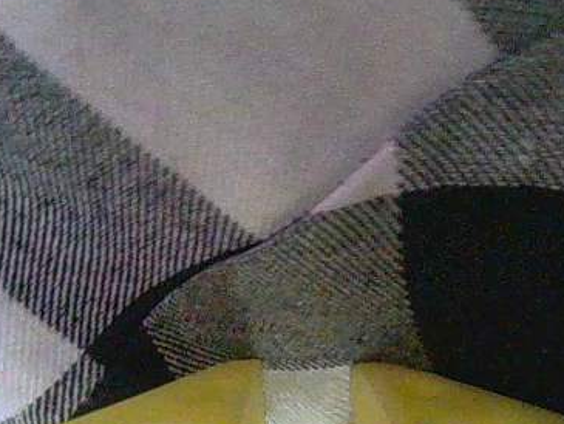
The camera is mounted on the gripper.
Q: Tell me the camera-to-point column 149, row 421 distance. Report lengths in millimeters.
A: 74 mm
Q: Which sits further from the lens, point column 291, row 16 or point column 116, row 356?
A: Point column 116, row 356
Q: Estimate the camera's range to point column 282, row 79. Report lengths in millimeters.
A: 69 mm
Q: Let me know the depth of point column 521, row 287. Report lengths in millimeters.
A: 76 mm
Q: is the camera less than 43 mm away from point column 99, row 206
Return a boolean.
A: False
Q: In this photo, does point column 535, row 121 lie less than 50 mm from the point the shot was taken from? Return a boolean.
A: False
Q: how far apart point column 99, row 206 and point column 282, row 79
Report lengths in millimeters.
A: 34 mm
